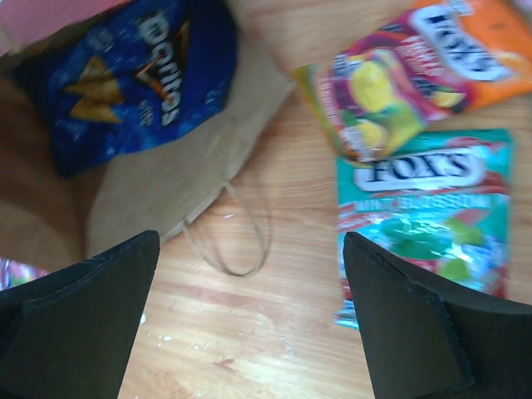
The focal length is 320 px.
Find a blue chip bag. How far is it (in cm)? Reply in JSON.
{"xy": [148, 74], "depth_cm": 40.5}
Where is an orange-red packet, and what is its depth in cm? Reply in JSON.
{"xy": [451, 57], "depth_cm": 25.0}
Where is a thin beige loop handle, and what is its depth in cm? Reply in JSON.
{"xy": [220, 265], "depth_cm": 34.2}
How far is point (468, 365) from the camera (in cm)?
6.1
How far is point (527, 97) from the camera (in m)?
0.256
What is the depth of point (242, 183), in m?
0.345
